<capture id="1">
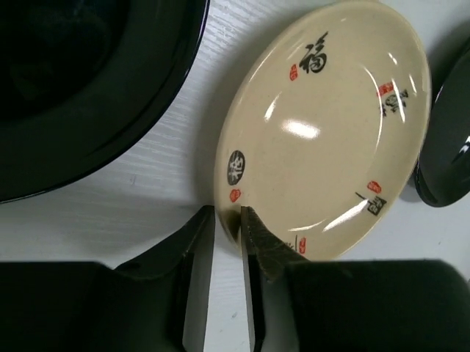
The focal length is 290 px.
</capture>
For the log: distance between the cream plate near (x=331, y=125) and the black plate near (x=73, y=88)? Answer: 130mm.
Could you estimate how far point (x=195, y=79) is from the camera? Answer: 121mm.
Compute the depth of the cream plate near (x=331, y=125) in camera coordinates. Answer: 166mm.
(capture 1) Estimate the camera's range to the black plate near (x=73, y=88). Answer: 96mm.
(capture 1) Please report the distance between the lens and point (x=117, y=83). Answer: 98mm.
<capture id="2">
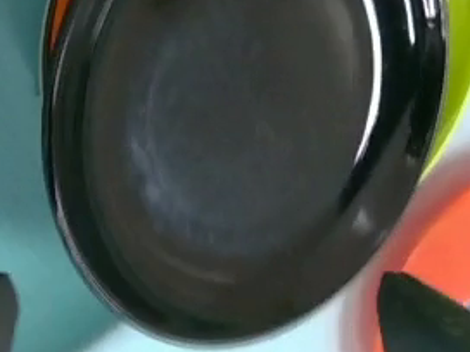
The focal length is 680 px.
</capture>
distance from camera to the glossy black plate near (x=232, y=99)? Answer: 200mm.
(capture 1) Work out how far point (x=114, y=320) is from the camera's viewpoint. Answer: 38mm.
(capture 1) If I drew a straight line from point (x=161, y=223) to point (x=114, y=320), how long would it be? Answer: 103mm.
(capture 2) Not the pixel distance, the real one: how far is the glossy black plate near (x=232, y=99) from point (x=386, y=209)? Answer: 78mm.
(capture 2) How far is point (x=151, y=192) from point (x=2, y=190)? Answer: 57mm.
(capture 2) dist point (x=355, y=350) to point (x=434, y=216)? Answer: 82mm.
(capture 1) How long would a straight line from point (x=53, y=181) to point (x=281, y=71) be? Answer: 105mm.
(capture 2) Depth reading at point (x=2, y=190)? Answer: 218mm.
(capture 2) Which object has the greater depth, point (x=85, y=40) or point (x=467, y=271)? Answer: Point (x=467, y=271).
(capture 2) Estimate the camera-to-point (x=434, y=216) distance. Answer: 353mm.
